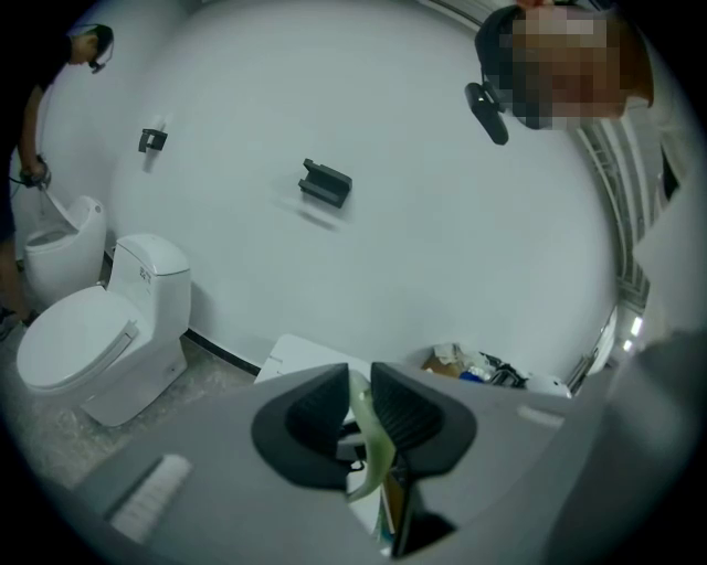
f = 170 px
Along the camera's viewing axis, the spot at pixel (325, 144) is 51 cm out.
Measured from the camera, the farther of the spot at pixel (388, 240) and the spot at pixel (337, 334) is the spot at pixel (337, 334).
The spot at pixel (271, 334) has a depth from the camera of 75 cm.
The z-distance from the camera to the spot at pixel (392, 339) is 76 cm.
